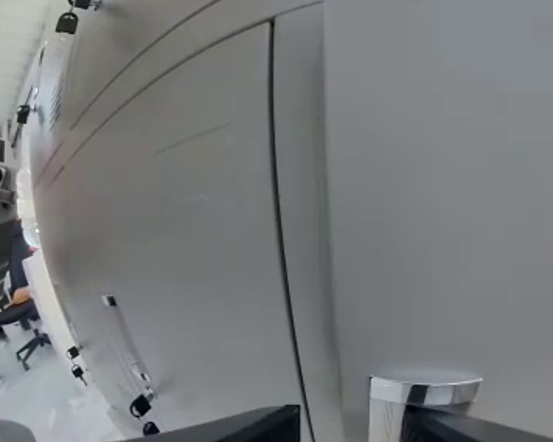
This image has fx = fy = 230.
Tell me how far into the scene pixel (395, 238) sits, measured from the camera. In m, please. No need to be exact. 0.08
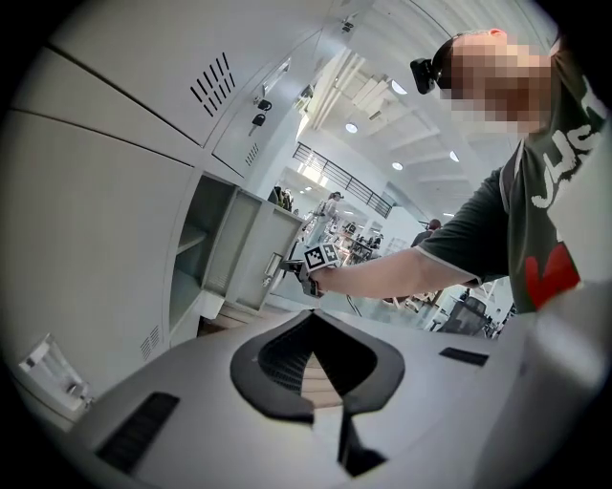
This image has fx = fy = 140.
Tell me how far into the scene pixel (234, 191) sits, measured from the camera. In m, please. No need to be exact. 0.42
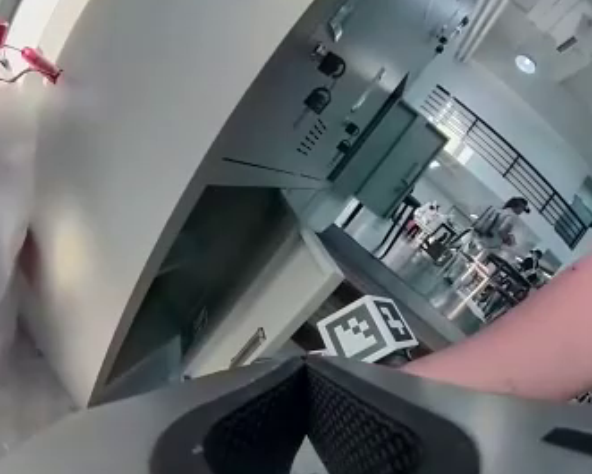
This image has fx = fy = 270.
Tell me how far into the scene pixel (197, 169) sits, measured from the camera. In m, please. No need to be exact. 0.23
